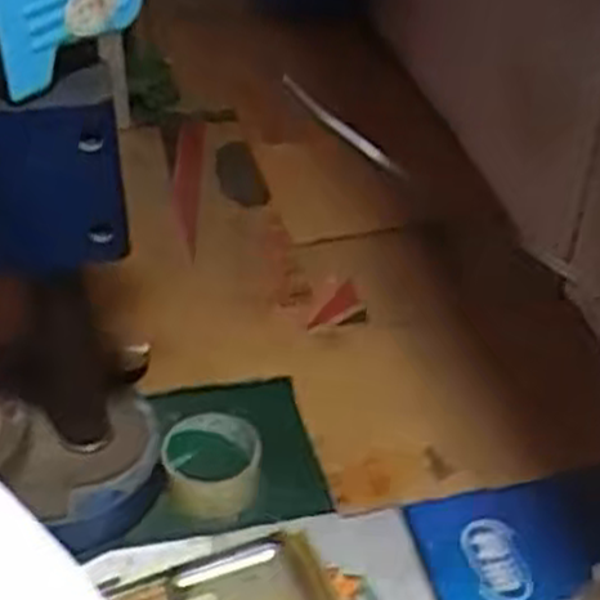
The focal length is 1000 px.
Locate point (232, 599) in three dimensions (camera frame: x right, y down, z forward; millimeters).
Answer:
(-51, 227, 748)

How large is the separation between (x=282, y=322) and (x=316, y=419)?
106 mm

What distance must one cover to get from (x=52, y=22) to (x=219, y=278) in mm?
517

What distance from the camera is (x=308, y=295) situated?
107.2 cm

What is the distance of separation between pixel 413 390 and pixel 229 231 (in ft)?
0.983

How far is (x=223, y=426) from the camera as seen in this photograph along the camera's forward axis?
0.875 metres

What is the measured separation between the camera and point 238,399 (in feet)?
3.019

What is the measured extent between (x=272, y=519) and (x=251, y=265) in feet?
1.166

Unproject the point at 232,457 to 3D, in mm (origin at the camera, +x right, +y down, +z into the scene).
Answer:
(-58, 136, 854)

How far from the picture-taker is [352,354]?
3.273ft

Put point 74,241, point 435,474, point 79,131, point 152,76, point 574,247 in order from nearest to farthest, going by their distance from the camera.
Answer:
point 79,131
point 74,241
point 435,474
point 574,247
point 152,76

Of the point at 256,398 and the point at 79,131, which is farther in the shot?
the point at 256,398

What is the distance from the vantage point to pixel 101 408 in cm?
82.1

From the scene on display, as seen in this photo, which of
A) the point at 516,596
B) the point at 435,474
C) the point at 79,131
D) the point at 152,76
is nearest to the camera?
the point at 79,131

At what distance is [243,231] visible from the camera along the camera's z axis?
113.2cm

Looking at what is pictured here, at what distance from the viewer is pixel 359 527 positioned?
80.7 centimetres

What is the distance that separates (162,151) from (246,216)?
203mm

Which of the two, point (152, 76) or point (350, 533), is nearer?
point (350, 533)

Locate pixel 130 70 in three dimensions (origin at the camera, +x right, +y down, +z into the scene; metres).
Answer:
(-0.226, -0.307, 1.353)

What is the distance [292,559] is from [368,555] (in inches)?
2.45

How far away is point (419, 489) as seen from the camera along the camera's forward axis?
33.89 inches

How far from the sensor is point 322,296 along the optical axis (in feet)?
3.496
